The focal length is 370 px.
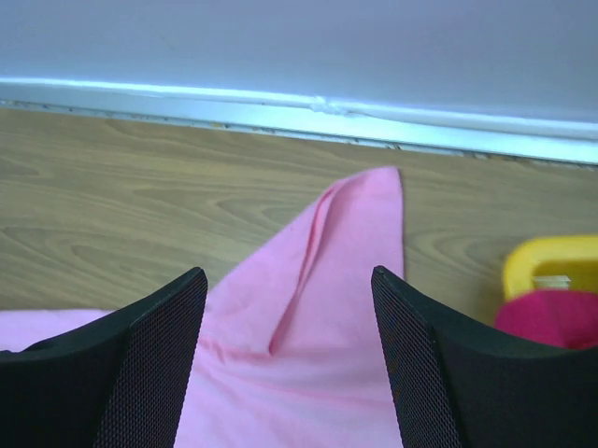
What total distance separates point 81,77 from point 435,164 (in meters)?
0.393

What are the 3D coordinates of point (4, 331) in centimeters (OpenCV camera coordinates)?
(-31.5, 11.2, 38.4)

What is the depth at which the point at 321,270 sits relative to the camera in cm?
27.0

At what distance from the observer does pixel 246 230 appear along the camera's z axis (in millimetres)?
300

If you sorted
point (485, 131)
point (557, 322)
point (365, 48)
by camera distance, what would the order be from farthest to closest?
point (485, 131), point (365, 48), point (557, 322)

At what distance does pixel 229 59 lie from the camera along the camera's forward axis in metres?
0.281

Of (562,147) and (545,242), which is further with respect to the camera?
(562,147)

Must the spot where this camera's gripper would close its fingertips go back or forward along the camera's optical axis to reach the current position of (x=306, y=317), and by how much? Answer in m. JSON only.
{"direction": "forward", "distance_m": 0.119}

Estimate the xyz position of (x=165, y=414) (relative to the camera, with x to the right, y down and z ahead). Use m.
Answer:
(-0.039, 0.054, 0.104)

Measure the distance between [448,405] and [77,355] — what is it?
0.070 meters

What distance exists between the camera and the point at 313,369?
260 millimetres

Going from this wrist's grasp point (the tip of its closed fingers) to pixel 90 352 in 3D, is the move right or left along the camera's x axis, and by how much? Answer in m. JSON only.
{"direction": "left", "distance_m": 0.034}

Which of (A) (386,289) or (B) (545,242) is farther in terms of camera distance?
(B) (545,242)

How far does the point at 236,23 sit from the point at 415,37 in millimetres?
112

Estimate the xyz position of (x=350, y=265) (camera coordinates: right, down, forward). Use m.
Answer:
(0.035, 0.028, 0.263)

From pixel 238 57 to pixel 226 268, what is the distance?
165 mm

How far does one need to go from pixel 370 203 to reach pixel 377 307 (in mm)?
138

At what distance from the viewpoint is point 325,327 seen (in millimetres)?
262

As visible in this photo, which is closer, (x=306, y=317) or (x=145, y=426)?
(x=145, y=426)

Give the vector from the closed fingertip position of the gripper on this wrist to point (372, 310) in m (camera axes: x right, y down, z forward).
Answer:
(0.055, 0.038, 0.103)

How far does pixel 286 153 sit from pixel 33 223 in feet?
1.002

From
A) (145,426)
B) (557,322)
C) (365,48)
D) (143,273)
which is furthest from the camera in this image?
(143,273)

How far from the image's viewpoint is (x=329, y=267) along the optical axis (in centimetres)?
26.9

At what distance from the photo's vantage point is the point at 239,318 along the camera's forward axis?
287 millimetres

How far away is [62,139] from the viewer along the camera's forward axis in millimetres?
406

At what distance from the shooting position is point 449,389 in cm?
7.0

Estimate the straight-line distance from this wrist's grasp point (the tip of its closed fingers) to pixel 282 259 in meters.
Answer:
0.135
